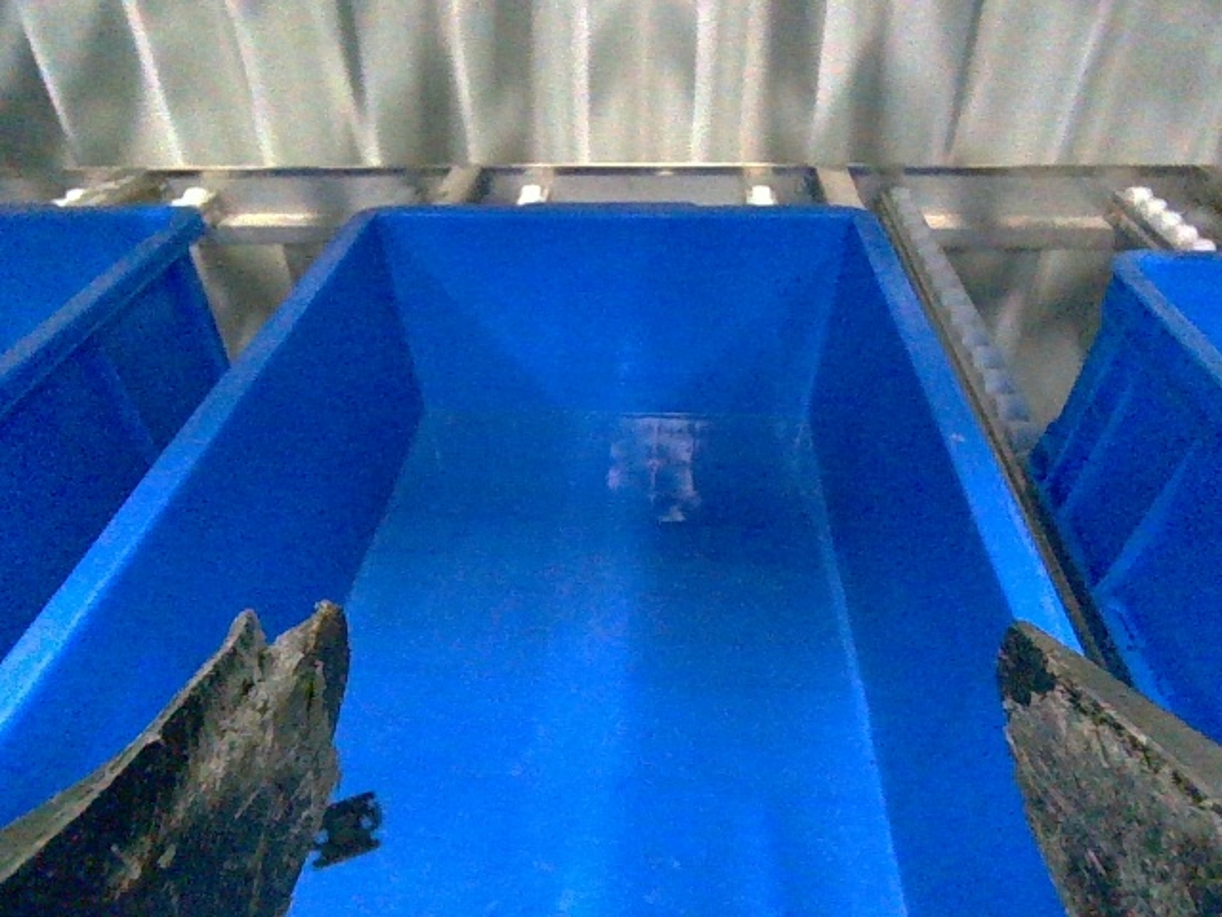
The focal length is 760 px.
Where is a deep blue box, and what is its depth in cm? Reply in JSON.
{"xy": [1135, 438], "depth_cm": 41.5}
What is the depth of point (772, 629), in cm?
46.3
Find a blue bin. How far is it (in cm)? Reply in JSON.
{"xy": [642, 488], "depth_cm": 56.4}
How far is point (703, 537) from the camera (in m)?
0.527
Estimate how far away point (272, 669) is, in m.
0.089
